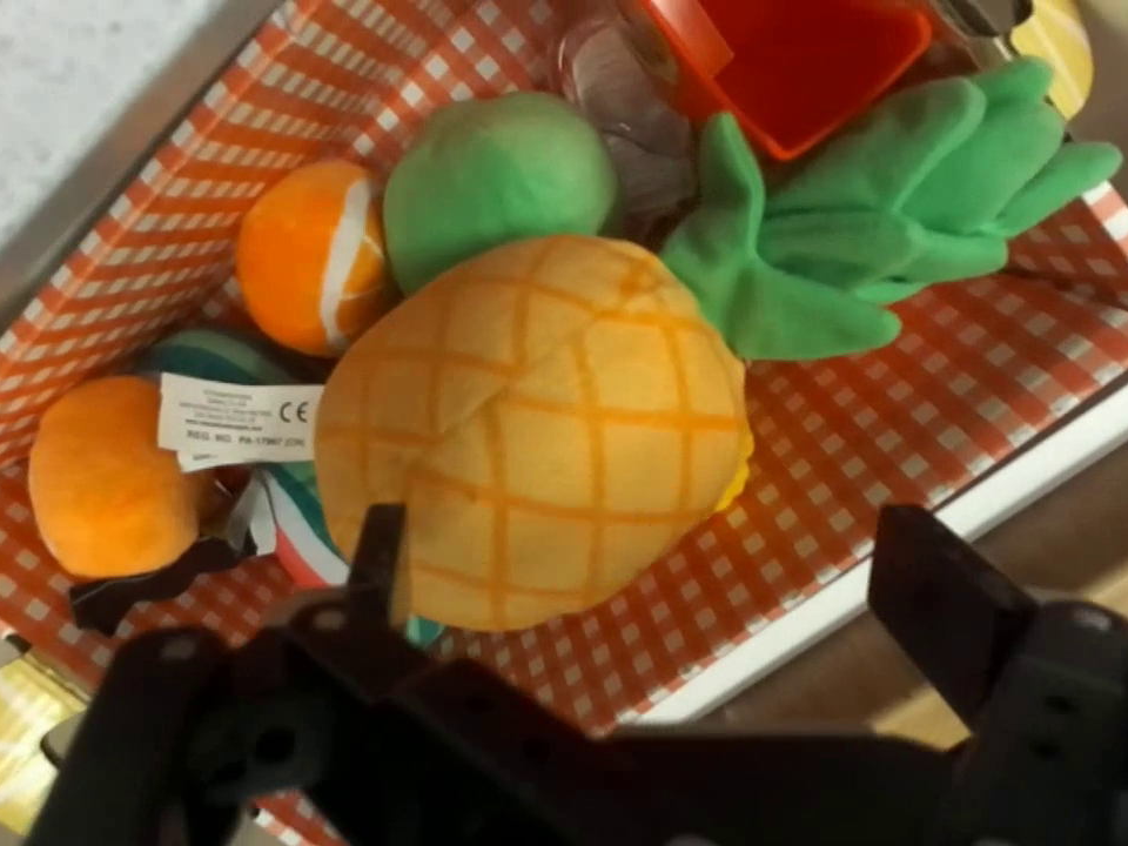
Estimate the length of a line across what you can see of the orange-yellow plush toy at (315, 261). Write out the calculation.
Physical size ≈ 4.0 cm
Endpoints: (238, 277), (383, 248)
Apparent size = √((383 - 238)² + (277 - 248)²) = 148 px
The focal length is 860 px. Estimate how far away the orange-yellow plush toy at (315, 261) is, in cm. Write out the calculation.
Depth = focal length × physical size / apparent size = 860 × 4.0 / 148 = 23.2 cm
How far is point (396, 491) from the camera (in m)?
0.175
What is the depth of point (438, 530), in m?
0.172
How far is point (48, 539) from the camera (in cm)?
22.2
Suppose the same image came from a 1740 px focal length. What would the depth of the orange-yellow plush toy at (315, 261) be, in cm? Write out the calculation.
Depth = focal length × physical size / apparent size = 1740 × 4.0 / 148 = 47.0 cm
